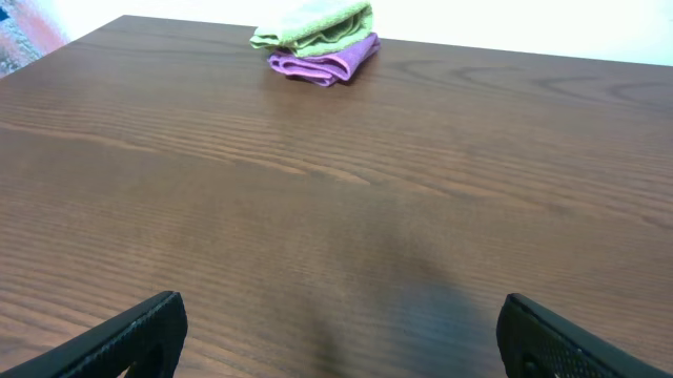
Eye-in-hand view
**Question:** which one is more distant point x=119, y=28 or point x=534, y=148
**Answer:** Point x=119, y=28.

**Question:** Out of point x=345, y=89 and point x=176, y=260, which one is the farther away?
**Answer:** Point x=345, y=89.

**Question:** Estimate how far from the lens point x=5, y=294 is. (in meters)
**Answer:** Roughly 0.242 meters.

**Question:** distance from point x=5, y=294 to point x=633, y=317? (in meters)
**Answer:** Roughly 0.443 meters.

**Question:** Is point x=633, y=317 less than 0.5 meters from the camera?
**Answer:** Yes.

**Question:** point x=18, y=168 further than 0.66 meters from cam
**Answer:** No.

